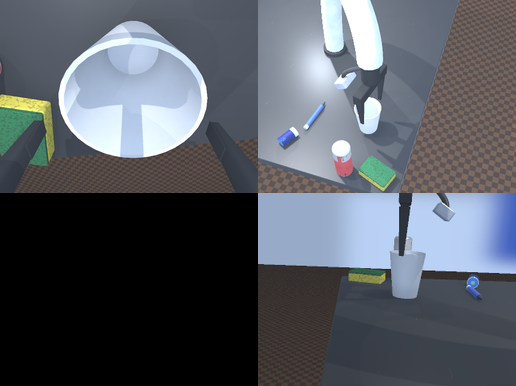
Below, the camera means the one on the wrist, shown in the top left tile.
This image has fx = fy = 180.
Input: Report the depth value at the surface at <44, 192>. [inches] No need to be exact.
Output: 64 in.
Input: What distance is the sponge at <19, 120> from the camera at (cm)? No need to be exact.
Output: 22 cm.
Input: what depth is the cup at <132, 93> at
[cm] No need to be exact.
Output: 18 cm.
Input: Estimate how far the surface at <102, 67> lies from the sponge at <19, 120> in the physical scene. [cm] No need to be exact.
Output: 12 cm.
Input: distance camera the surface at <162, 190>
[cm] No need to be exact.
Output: 157 cm.
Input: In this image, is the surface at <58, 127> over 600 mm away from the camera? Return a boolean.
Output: False
